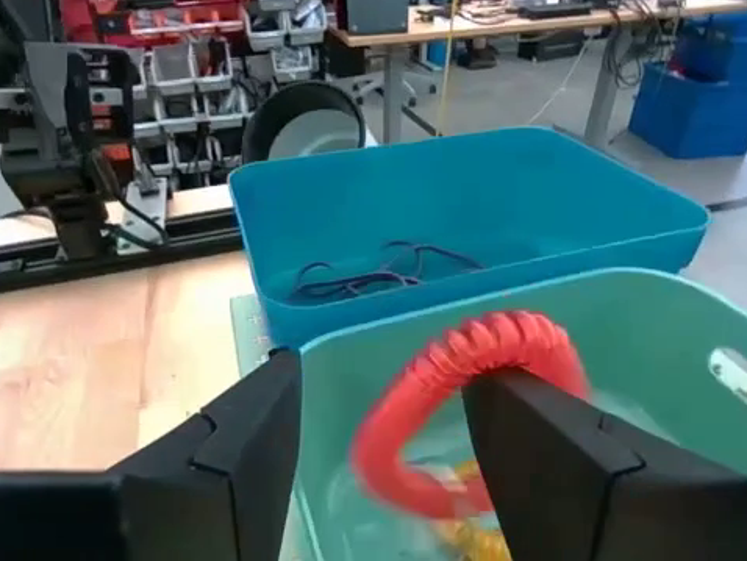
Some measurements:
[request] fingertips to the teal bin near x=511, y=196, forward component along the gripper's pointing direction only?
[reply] 198 millimeters.
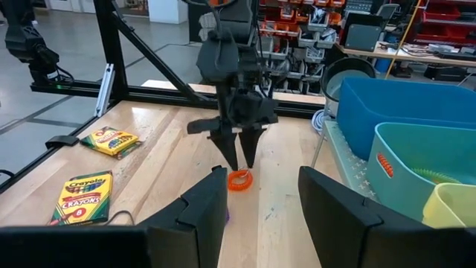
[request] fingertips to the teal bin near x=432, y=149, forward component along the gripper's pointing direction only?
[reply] 146 millimeters.
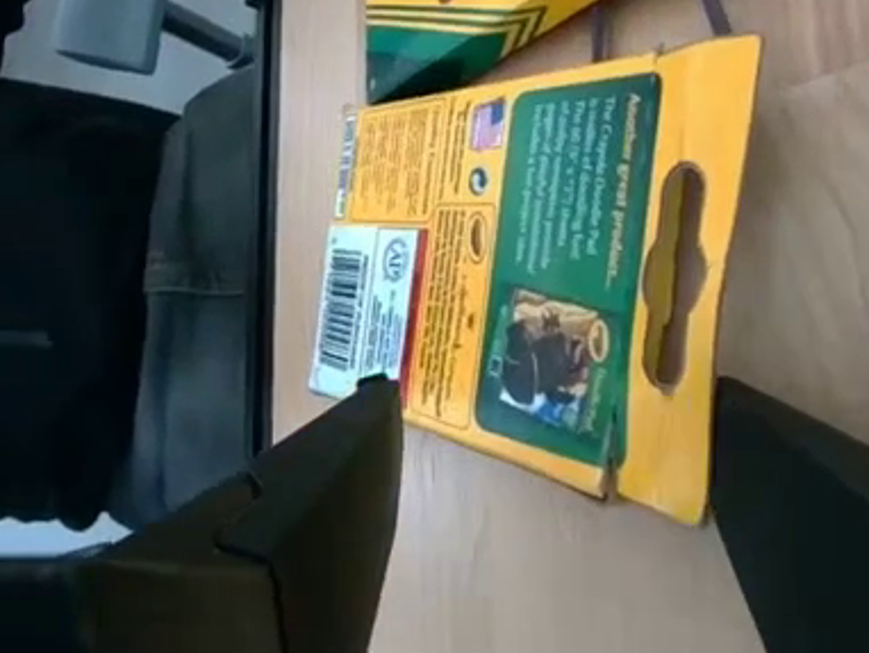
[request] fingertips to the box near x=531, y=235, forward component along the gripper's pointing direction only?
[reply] 28 millimeters.
